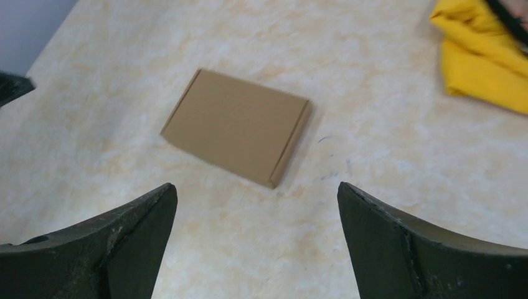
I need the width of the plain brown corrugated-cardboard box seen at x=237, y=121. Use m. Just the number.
0.136

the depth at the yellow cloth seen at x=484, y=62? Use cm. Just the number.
34.6

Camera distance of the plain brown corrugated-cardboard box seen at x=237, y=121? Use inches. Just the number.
15.6

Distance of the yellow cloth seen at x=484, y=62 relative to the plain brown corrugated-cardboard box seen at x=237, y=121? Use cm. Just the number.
33.8

